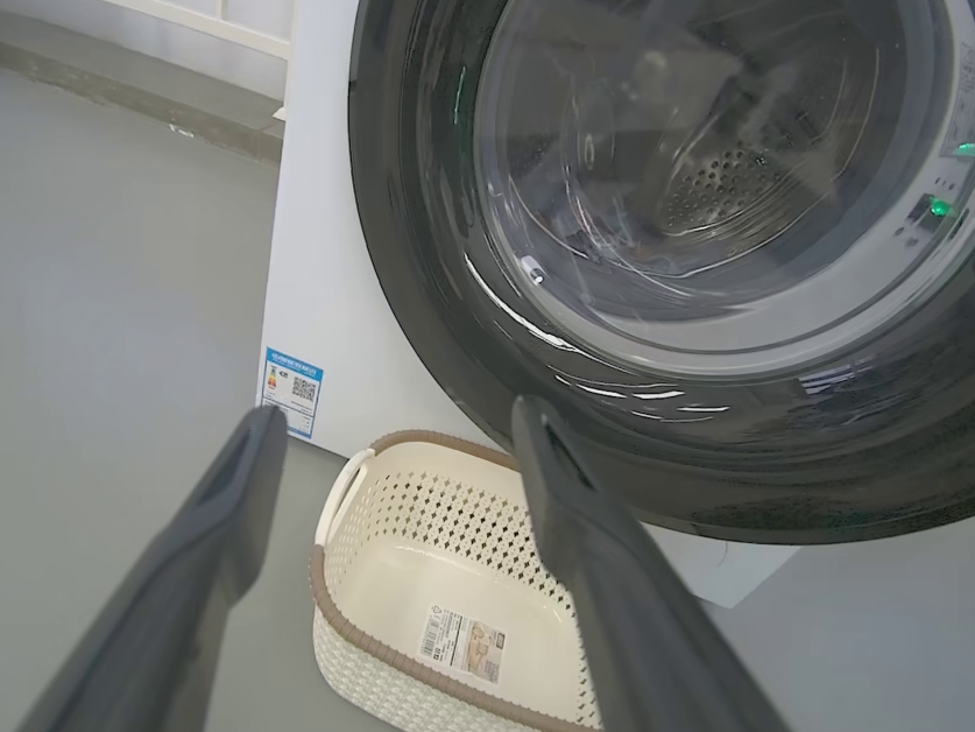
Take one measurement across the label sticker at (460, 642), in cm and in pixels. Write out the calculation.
Real span: about 7.5 cm
Edge pixels: (424, 629), (501, 657)
Apparent span = sqrt((501 - 424)^2 + (657 - 629)^2) = 82 px
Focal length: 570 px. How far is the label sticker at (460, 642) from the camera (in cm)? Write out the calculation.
Distance = focal length * real span / apparent span = 570 * 7.5 / 82 = 52.1 cm
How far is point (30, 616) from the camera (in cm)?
45.6
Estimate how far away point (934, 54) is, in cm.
32.9
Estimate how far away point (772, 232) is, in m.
0.418
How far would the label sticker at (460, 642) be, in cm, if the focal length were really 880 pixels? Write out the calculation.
Distance = focal length * real span / apparent span = 880 * 7.5 / 82 = 80.5 cm
